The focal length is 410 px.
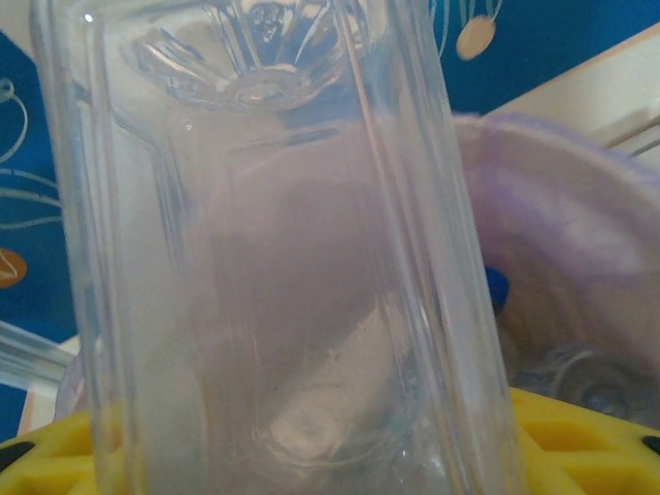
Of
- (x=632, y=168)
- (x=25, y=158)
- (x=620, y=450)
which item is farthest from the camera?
(x=25, y=158)

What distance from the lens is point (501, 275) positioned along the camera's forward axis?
0.263 m

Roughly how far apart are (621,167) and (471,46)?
268 millimetres

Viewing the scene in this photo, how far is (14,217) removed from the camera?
1.160ft

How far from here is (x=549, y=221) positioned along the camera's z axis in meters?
0.178

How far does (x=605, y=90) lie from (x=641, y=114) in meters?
0.086

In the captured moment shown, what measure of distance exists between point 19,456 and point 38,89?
12.49 inches

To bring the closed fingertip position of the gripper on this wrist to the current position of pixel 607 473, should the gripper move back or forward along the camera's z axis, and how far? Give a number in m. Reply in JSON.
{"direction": "back", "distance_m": 0.036}

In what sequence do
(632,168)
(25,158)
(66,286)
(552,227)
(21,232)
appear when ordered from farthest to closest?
(66,286), (21,232), (25,158), (552,227), (632,168)

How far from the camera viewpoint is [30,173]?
13.02 inches

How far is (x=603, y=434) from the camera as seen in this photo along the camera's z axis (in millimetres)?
66

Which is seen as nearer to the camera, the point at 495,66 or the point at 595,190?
the point at 595,190

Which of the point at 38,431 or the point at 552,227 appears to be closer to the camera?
the point at 38,431

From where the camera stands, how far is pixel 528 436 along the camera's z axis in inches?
2.53

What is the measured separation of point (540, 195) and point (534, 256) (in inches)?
1.74

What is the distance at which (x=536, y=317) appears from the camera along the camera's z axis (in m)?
0.271

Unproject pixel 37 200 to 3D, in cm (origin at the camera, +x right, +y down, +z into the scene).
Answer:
(-25.5, -4.0, 34.9)

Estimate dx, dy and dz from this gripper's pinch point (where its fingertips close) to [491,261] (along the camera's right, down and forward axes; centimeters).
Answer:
(10.2, -2.6, 16.6)

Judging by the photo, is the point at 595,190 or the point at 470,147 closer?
the point at 595,190

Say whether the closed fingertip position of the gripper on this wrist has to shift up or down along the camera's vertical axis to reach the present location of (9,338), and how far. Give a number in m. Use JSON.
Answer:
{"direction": "down", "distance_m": 0.065}

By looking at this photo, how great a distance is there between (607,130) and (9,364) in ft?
2.415

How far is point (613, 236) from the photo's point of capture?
5.82 inches

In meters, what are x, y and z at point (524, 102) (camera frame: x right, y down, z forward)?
(0.203, -0.151, 0.422)

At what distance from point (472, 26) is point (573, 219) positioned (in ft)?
0.855

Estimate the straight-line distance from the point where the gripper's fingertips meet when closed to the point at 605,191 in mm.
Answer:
126

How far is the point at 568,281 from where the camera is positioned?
7.32 inches

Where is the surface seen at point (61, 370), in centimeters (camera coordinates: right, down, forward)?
(-32.4, 14.9, 48.3)
